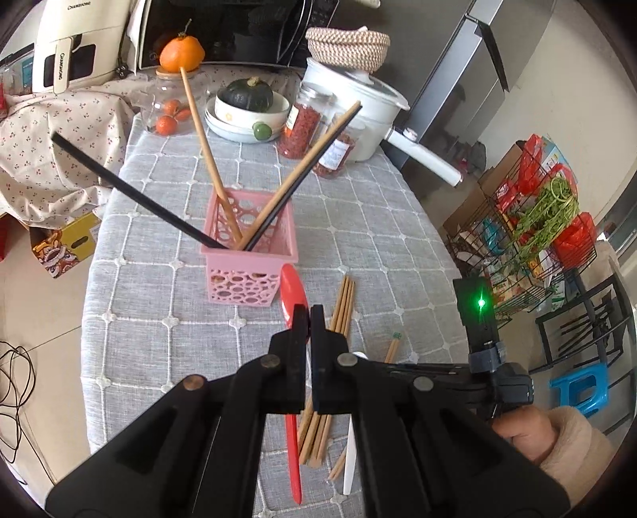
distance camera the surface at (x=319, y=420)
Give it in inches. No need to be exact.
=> ~8 in
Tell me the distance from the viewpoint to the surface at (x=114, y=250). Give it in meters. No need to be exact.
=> ~0.23 m
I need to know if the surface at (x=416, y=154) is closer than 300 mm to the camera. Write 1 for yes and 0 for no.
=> 0
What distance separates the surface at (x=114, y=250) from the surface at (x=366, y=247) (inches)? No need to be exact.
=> ~14 in
